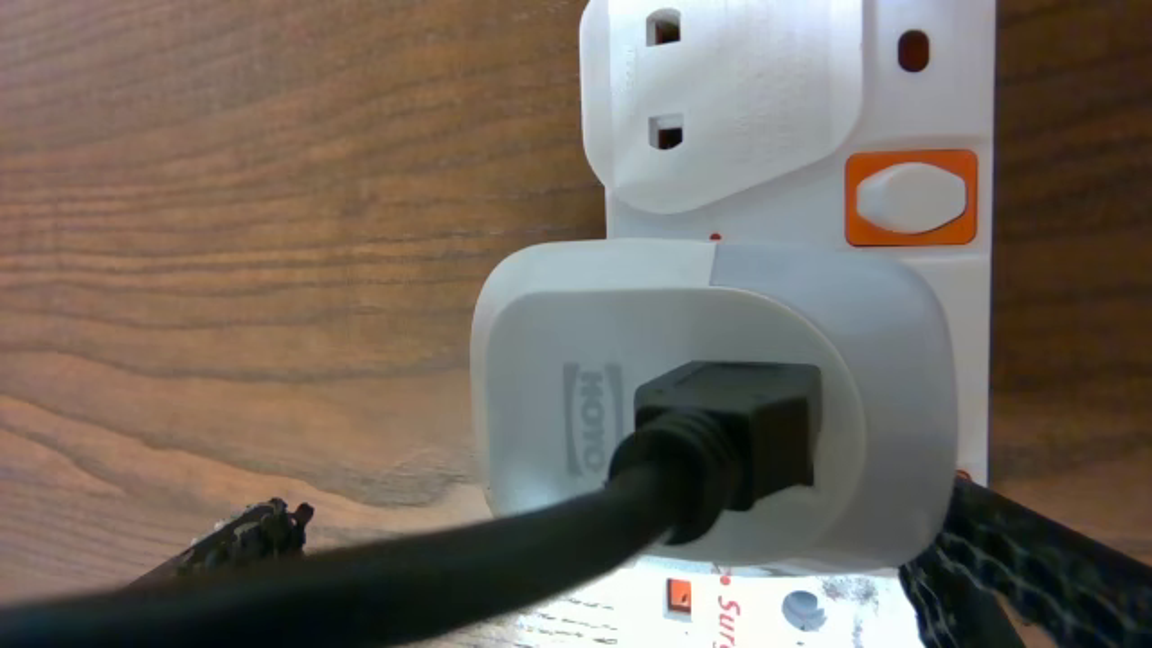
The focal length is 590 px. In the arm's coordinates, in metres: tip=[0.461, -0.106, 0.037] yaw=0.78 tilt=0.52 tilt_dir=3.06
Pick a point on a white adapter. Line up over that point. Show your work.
White adapter: pixel (602, 312)
Spot straight below the gripper: (645, 456)
Error right in the picture: about 0.008 m (as if seen from straight overhead; perspective puts the point's pixel left of the landing spot)
Error up in the picture: about 0.037 m
Picture right, in the arm's axes = (cos(yaw), sin(yaw)) = (cos(0.78), sin(0.78)) = (0.711, 0.703)
Picture up, in the arm's axes = (-sin(yaw), cos(yaw)) = (-0.703, 0.711)
Move = error right * picture right + error up * picture up = 0.008 * (0.711, 0.703) + 0.037 * (-0.703, 0.711) = (-0.020, 0.032) m
New position = tip + move = (0.461, -0.106) + (-0.020, 0.032) = (0.441, -0.074) m
Distance to move = sqrt((-0.020)^2 + 0.032^2) = 0.038 m
Lined up before moving (within 0.02 m)? 0.038 >= 0.02, so no
